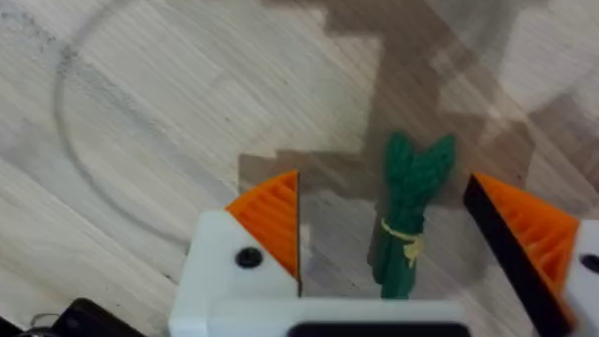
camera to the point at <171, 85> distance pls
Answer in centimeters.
Its depth is about 19.9 cm.

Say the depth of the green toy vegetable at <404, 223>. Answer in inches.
I'd say 7.6 in.

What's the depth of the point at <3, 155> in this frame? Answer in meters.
Maybe 0.225 m.

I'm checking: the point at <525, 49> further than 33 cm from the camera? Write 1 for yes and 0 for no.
0

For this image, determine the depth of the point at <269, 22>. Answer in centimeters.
Somewhere near 18.2 cm.

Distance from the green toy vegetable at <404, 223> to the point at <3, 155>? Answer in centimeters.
Roughly 24.6 cm.

